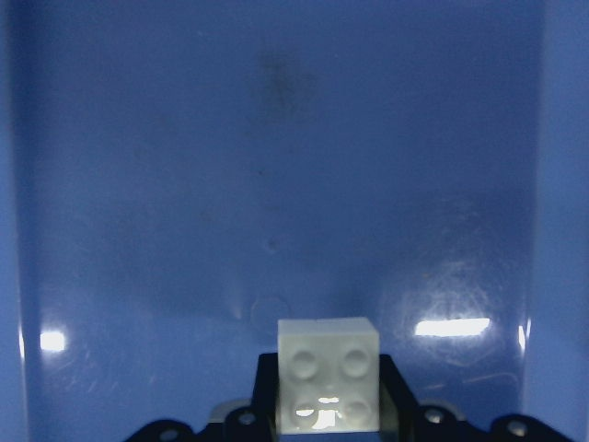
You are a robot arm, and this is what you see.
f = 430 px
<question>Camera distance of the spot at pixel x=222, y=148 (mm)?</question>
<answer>170</answer>
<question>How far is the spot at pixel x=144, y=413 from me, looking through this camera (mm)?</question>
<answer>182</answer>
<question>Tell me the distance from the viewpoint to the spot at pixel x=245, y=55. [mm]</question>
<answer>166</answer>
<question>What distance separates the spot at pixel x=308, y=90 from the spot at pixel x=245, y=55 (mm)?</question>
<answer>28</answer>
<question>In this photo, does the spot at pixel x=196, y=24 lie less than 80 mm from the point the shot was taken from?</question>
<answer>Nope</answer>
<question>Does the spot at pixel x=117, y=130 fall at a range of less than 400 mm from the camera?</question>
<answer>Yep</answer>
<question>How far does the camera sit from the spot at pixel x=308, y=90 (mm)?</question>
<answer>167</answer>
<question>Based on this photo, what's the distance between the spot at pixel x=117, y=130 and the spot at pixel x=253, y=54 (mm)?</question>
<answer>62</answer>
